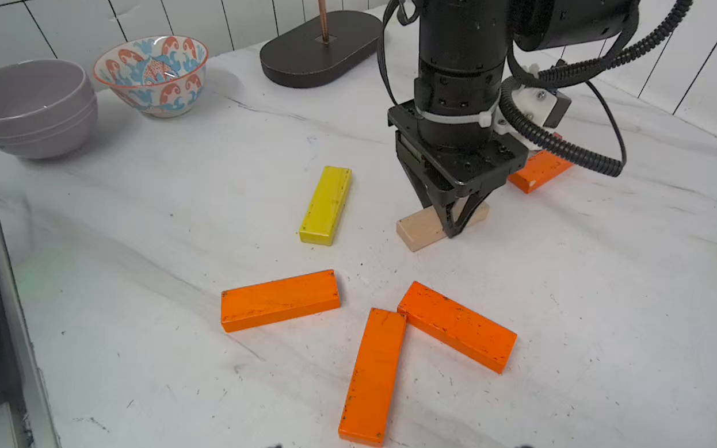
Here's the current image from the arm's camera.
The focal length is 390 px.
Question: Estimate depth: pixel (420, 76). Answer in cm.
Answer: 26.3 centimeters

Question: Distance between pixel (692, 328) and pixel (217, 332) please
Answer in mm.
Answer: 382 millimeters

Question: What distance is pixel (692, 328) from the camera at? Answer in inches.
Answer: 11.3 inches

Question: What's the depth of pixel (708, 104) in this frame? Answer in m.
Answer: 0.468 meters

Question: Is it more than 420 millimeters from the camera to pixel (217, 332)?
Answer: no

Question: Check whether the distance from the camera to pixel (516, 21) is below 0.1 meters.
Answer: no

